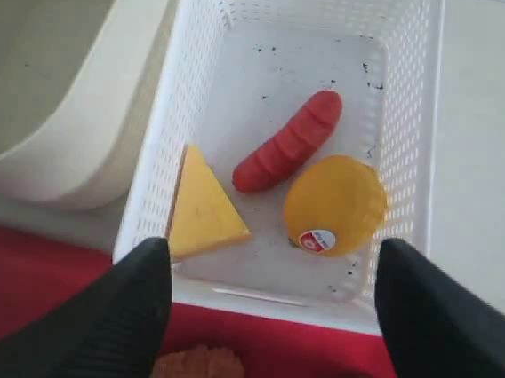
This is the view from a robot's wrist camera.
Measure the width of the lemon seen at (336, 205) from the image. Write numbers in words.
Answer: six centimetres
